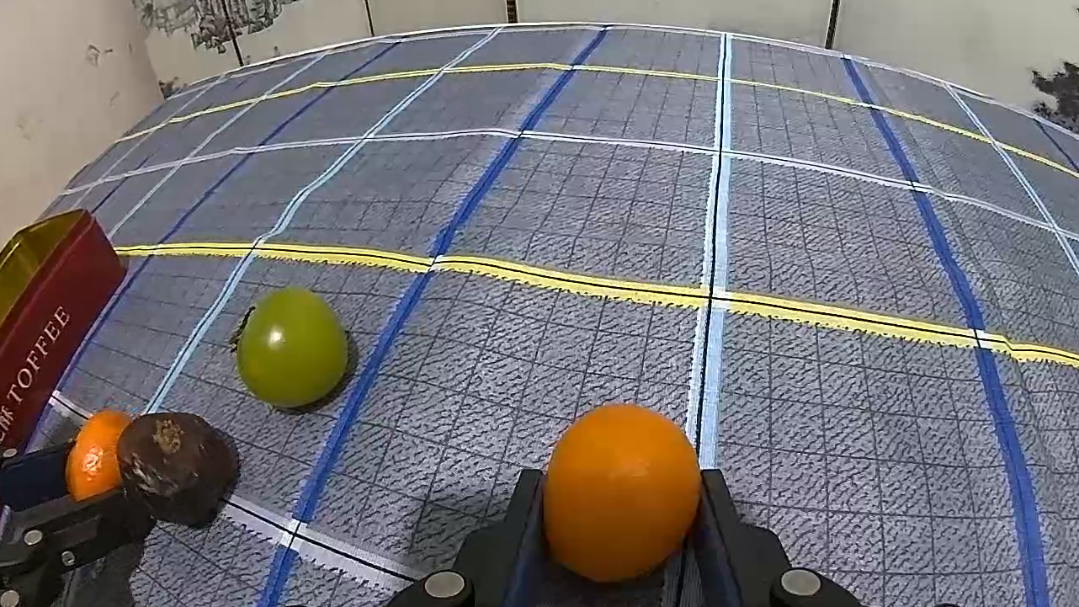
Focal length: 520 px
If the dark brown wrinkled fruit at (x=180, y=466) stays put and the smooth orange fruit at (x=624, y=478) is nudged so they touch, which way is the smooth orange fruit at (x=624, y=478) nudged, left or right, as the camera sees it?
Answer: Left
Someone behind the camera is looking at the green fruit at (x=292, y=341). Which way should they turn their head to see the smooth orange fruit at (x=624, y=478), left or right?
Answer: Right
